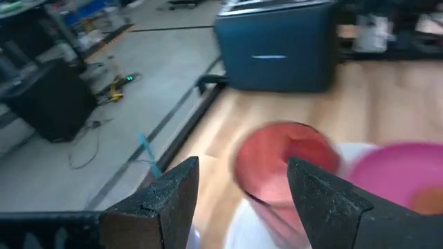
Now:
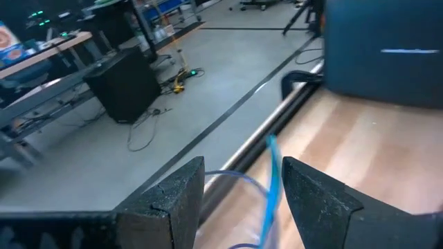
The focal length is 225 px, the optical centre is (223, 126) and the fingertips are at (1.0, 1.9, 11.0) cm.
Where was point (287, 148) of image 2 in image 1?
[203, 137]
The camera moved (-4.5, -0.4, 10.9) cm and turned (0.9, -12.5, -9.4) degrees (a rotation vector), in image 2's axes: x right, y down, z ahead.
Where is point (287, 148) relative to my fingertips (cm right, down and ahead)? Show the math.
Same point in image 1: (203, 137)
Lens distortion: small
Corrected for the turn = (203, 137) rotated by (-0.9, 12.5, 9.4) degrees = (250, 141)
Disparity in x = 250 − 287 = -37 px
Pixels from centre = 250 − 223 = 27 px
Depth = (focal length × move right − pixels from centre × move ahead) ÷ disparity = (225 × (-4.5) − 27 × 10.9) ÷ (-37) = (-1012.5 − 294.3) ÷ (-37) = -1306.8 ÷ (-37) = 35.3 cm
Right of the camera = (x − centre x) × depth ÷ focal length = (287 − 223) × 35.3 ÷ 225 = 10.0 cm
Down from the camera = (y − centre y) × depth ÷ focal length = (148 − 126) × 35.3 ÷ 225 = 3.5 cm
Offset = (right, down, depth) − fingertips = (10.0, 3.5, 35.3) − (1.0, 1.9, 11.0) = (9.0, 1.6, 24.3) cm
Would closing now pinch that exact spot? no
